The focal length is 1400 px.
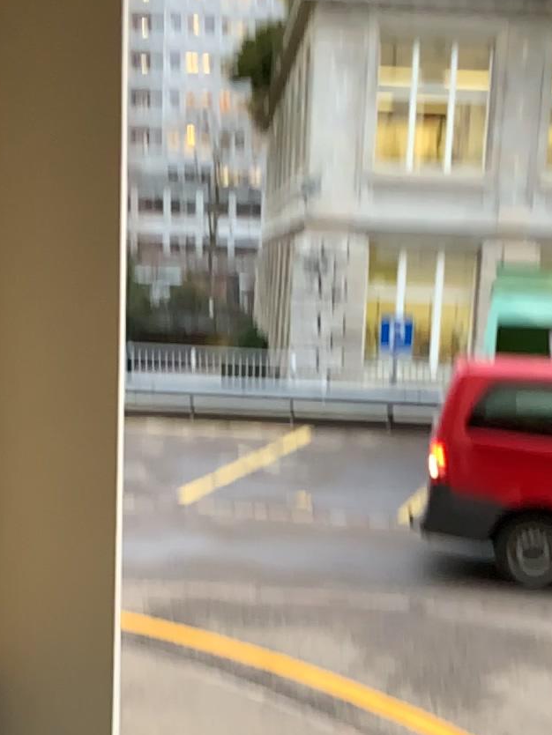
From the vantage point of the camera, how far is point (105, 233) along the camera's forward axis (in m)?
4.32

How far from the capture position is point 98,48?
426cm

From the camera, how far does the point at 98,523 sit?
4.42m

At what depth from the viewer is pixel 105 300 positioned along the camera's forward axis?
434 cm
